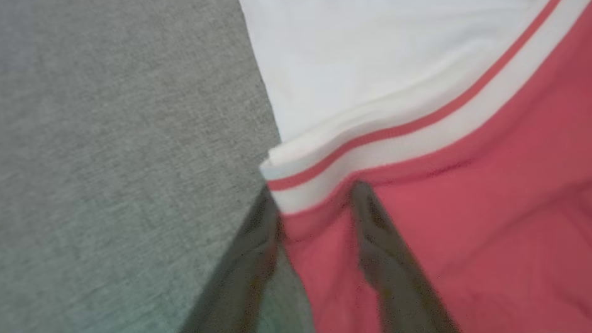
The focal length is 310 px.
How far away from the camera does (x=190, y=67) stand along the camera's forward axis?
10.7cm

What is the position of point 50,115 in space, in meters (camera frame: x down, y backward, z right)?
(-0.016, -0.096, -0.075)

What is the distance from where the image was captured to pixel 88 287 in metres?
0.083

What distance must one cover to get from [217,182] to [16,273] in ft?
0.186

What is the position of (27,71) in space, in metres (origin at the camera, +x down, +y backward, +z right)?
(-0.030, -0.100, -0.086)

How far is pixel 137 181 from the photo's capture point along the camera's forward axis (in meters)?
0.092

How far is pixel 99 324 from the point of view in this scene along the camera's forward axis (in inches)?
3.18

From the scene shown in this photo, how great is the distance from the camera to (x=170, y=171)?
0.094 m

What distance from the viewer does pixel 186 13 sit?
0.372ft

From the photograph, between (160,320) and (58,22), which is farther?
(58,22)

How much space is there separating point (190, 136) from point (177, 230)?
30mm

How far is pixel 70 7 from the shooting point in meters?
0.110

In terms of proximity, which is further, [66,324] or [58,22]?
[58,22]

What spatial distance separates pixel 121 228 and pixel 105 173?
0.017 metres

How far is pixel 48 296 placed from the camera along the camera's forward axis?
0.267 feet

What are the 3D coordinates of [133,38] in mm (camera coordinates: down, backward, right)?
(-44, -107, -55)

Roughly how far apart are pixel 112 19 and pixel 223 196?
7.5 centimetres

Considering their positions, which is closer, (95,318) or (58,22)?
(95,318)

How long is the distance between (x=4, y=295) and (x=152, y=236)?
0.128ft

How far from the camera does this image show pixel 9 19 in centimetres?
10.6

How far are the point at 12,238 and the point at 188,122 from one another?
5.6 cm
